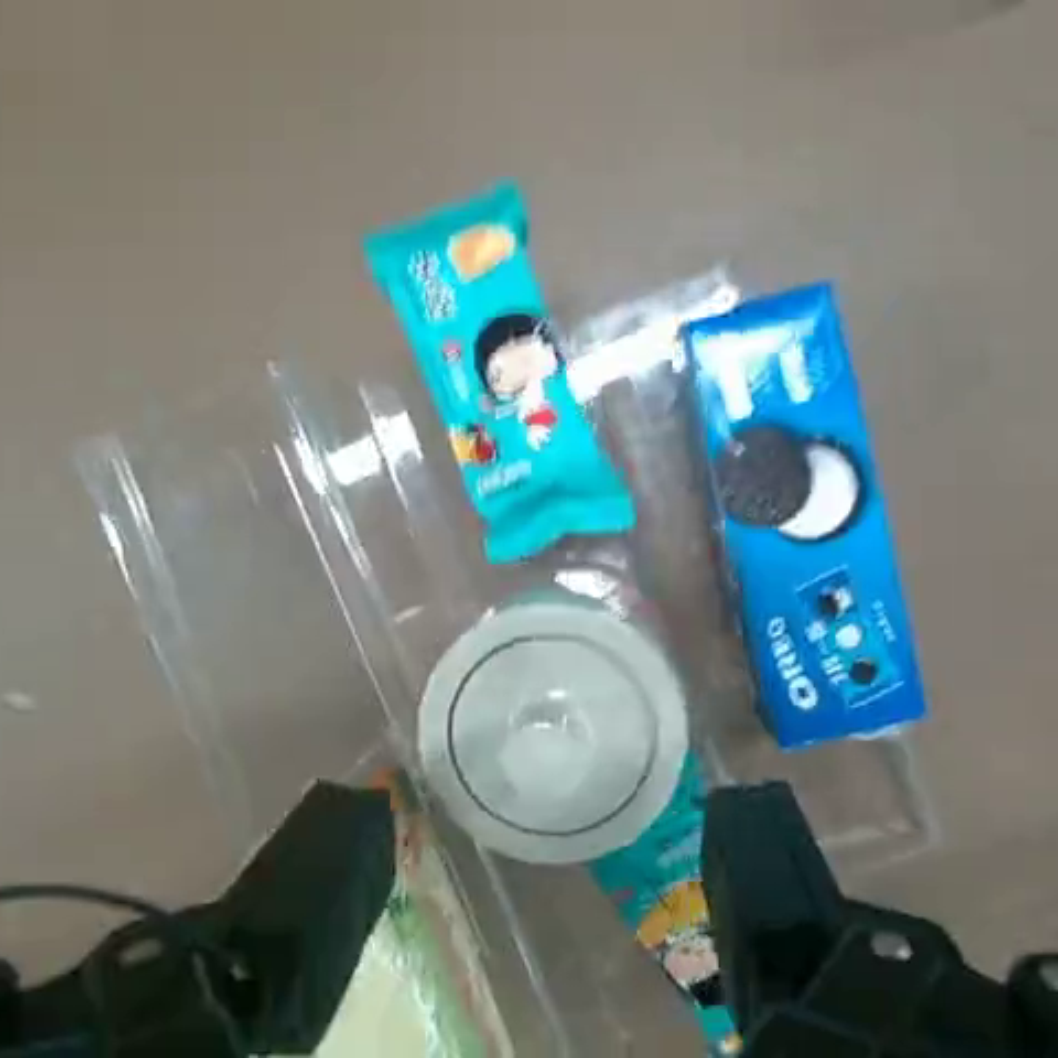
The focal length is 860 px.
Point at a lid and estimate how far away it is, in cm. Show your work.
Position in the image: (554, 704)
Edge pixels: (460, 637), (647, 824)
Apparent size = √((647 − 460)² + (824 − 637)²) = 264 px
True size ≈ 7.7 cm
Distance from the camera = focal length × true size ÷ apparent size = 860 × 7.7 ÷ 264 = 25.1 cm
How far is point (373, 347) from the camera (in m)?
0.411
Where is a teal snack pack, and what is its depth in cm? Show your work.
Position in the image: (452, 270)
Edge pixels: (439, 213), (557, 538)
Apparent size = √((557 − 439)² + (538 − 213)²) = 346 px
True size ≈ 11.9 cm
Distance from the camera = focal length × true size ÷ apparent size = 860 × 11.9 ÷ 346 = 29.6 cm
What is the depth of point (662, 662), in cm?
24.8
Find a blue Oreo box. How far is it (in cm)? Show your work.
Position in the image: (801, 501)
Edge pixels: (758, 301), (846, 735)
Apparent size = √((846 − 758)² + (735 − 301)²) = 443 px
True size ≈ 17.3 cm
Distance from the camera = focal length × true size ÷ apparent size = 860 × 17.3 ÷ 443 = 33.6 cm
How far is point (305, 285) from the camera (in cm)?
40.9
